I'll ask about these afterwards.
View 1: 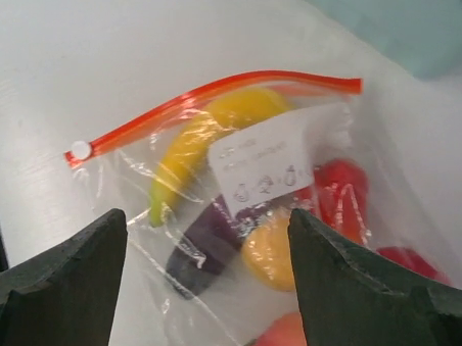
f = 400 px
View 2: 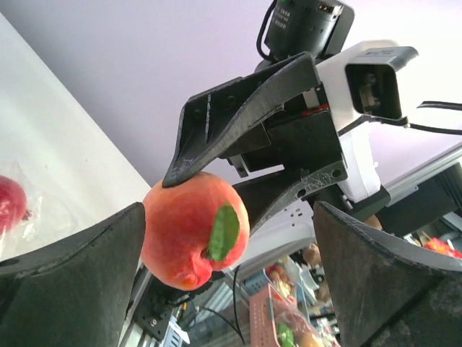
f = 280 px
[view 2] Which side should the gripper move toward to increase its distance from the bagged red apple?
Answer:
right
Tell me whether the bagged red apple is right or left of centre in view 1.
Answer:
right
